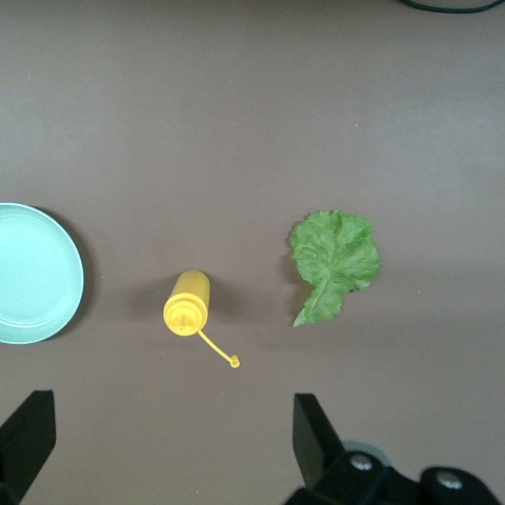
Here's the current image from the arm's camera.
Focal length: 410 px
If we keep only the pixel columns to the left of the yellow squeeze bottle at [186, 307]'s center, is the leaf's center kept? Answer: no
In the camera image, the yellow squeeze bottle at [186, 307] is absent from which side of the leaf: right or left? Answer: right
